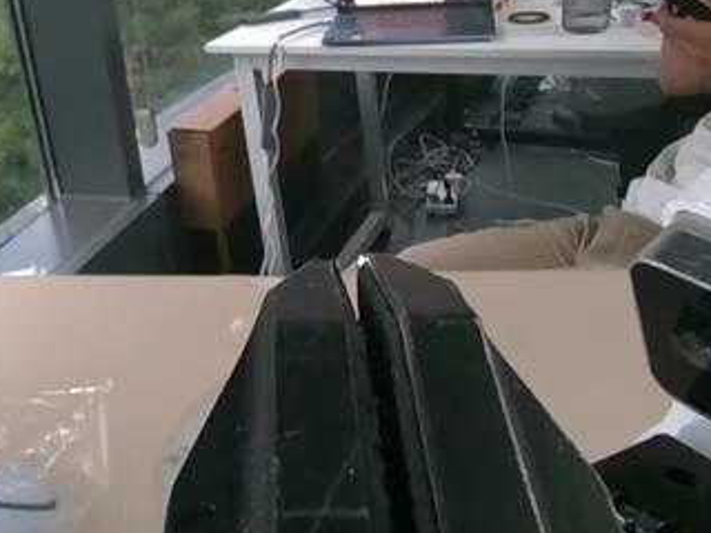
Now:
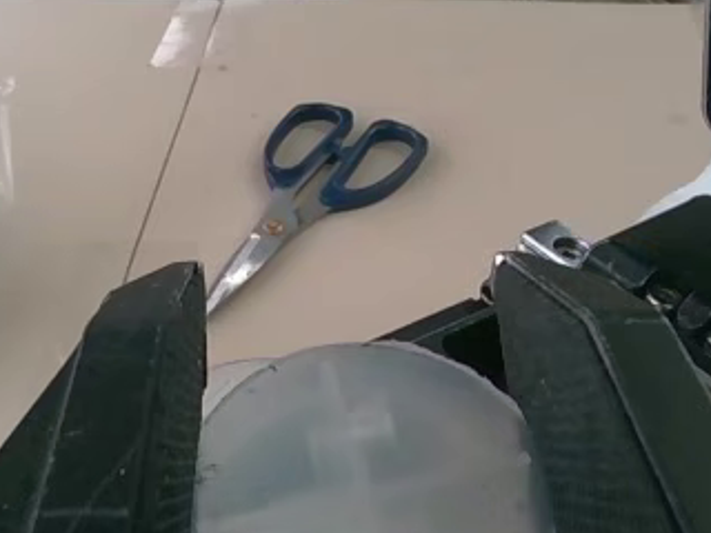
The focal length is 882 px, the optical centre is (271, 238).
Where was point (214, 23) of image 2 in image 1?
hidden
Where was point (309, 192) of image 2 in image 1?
hidden
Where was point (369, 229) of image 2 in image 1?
hidden
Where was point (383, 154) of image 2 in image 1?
hidden
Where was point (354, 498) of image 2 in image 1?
out of view
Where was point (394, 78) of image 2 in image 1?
hidden
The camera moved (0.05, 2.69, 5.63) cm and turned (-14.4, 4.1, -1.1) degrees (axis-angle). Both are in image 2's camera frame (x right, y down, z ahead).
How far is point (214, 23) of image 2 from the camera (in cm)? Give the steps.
Same point in image 1: hidden, so can't triangulate
Depth ≈ 59.0 cm
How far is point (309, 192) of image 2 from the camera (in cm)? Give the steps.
Same point in image 1: hidden, so can't triangulate
Depth ≈ 44.1 cm
